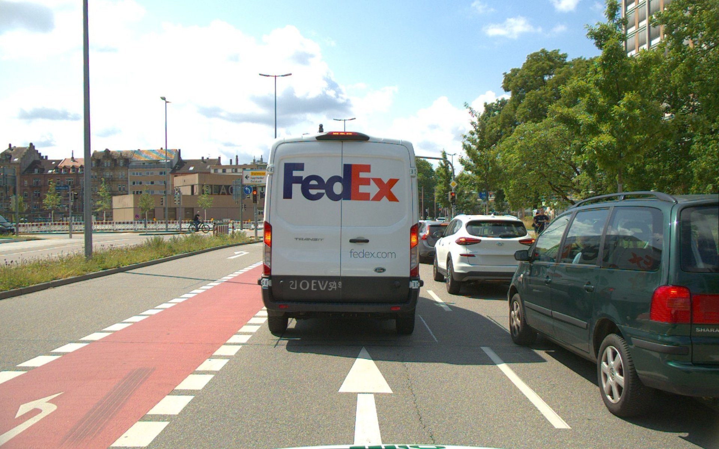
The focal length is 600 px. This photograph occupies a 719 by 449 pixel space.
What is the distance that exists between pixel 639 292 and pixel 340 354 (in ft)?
11.9

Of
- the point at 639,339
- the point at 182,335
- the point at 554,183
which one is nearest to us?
the point at 639,339

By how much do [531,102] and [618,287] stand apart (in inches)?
2622

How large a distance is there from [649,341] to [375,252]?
350 cm

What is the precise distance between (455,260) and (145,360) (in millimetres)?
7388

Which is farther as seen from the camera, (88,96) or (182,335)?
(88,96)

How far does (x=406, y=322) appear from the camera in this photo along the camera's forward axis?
8022 mm

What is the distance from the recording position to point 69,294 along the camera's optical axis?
12.0 meters

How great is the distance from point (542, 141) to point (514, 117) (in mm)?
36023

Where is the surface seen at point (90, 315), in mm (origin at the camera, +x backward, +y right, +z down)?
(-9526, -4338, 1418)

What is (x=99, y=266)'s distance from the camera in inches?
645

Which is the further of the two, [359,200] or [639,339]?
[359,200]

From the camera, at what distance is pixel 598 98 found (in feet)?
40.6

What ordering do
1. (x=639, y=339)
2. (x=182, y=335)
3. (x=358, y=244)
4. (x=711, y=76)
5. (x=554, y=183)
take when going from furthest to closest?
(x=554, y=183), (x=711, y=76), (x=182, y=335), (x=358, y=244), (x=639, y=339)

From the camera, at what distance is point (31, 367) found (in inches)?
243

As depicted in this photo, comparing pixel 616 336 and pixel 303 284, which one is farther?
pixel 303 284

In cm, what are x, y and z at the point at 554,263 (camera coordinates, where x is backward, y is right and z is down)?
(-648, 203, 44)

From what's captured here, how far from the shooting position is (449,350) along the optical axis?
7225 millimetres

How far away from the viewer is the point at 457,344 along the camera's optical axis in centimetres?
756

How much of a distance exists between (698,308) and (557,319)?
2189 millimetres

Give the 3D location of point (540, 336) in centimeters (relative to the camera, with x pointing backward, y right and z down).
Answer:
(-746, 216, 136)

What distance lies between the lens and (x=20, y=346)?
717 cm

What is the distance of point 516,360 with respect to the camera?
6.75m
